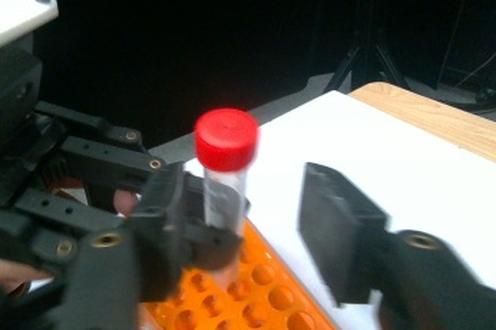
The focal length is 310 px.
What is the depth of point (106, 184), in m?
0.16
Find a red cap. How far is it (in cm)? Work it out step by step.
Position in the image: (227, 125)
Endpoints: (226, 109), (226, 171)
Apparent span = 171 − 109 = 62 px
True span ≈ 2.2 cm
Distance = focal length × true span / apparent span = 310 × 2.2 / 62 = 11.0 cm
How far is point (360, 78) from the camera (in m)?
1.41
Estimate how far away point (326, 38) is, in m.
1.35
